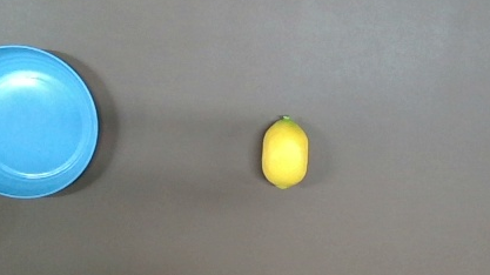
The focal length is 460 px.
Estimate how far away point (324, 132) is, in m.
0.620
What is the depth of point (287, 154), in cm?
56.3
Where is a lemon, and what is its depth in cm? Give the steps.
Pixel: (286, 153)
Edges: (285, 116), (285, 188)
Span in pixels = 188 - 116 = 72 px
Actual span: about 9.1 cm
Distance from the camera = focal length * actual span / span in pixels = 460 * 9.1 / 72 = 58.1 cm
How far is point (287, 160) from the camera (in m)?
0.564
